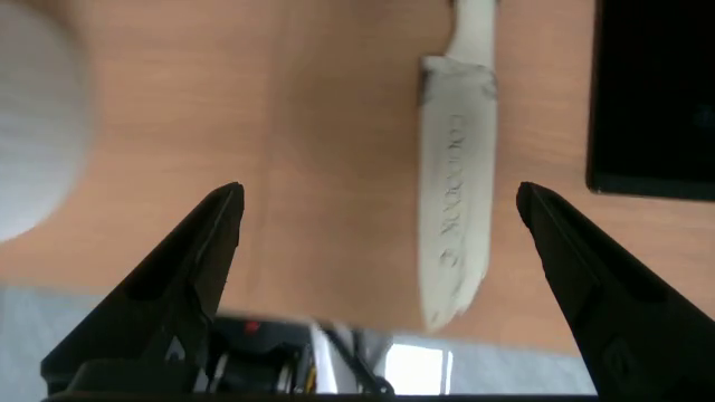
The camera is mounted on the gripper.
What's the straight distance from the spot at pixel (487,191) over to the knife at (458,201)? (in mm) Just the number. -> 21
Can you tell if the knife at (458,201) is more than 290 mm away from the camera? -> No.
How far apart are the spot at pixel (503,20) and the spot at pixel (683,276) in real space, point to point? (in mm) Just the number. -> 183
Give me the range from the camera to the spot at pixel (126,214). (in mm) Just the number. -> 242
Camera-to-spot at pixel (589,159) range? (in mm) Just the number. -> 214
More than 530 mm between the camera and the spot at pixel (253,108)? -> No.
